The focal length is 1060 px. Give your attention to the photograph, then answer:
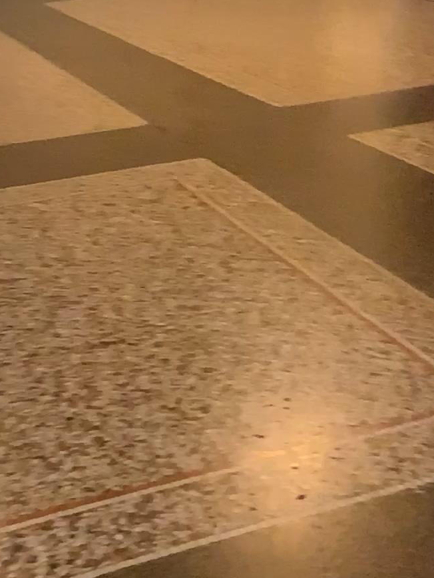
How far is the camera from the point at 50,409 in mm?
2078

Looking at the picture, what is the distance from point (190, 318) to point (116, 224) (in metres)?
0.68

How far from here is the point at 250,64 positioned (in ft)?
15.9

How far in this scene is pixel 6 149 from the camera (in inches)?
148

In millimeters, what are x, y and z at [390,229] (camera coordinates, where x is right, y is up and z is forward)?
(475, 164, 2930)

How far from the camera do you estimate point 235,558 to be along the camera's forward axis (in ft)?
5.42

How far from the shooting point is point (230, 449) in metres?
1.94

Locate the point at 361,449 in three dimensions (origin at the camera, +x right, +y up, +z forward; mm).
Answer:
(257, -287, 1933)

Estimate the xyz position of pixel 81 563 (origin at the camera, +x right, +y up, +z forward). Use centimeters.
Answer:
(-21, -43, 165)

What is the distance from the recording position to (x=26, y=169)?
11.6 feet

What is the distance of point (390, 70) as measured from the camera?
15.5 feet

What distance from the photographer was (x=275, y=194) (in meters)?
3.23

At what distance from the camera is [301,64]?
4.86 m
